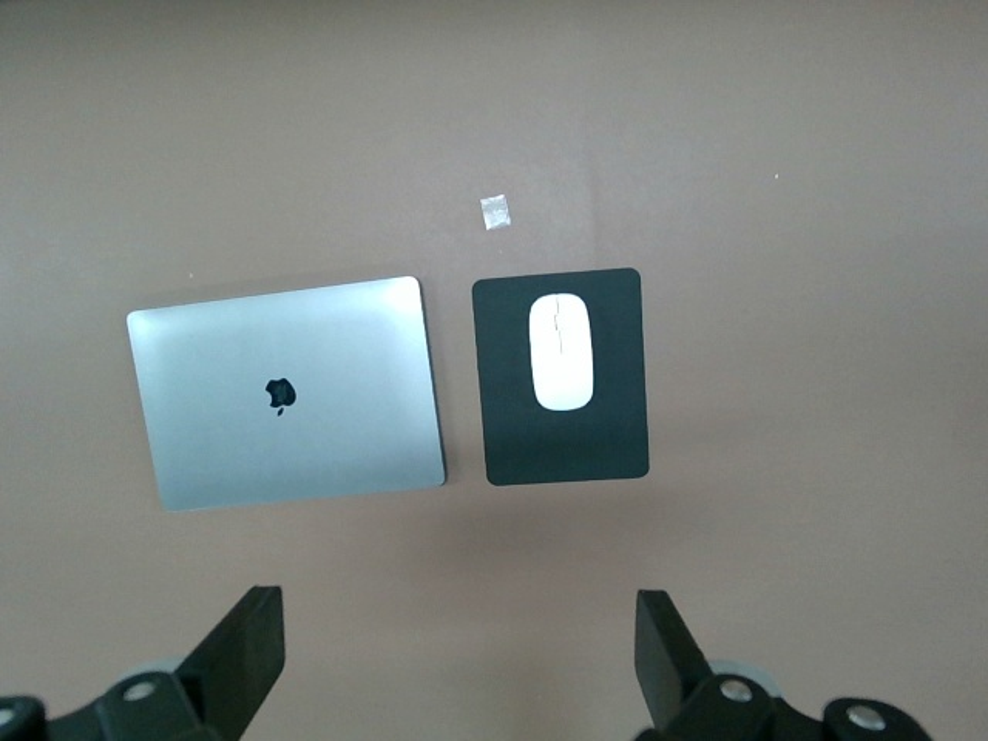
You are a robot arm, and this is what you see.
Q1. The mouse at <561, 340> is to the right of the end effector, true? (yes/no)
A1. Yes

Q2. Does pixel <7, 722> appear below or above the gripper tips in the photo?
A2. Pixel <7, 722> appears below the gripper tips in the photo.

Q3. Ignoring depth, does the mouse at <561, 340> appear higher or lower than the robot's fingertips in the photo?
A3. The mouse at <561, 340> is higher in the photo.

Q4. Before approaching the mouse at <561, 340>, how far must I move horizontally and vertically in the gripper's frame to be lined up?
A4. Move the gripper 2.8 inches to the right and 2.4 inches up.

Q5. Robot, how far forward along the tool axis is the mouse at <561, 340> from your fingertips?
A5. That'd be 16.8 inches.

